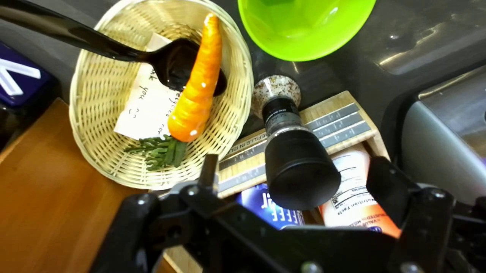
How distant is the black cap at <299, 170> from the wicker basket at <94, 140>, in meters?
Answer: about 0.234 m
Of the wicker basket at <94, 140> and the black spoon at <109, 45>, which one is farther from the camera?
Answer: the wicker basket
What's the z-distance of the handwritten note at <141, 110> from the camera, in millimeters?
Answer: about 323 mm
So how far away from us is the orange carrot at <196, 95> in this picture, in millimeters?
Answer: about 265 mm
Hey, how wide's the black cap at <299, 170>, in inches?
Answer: about 2.1 in
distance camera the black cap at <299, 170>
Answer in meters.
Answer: about 0.212 m
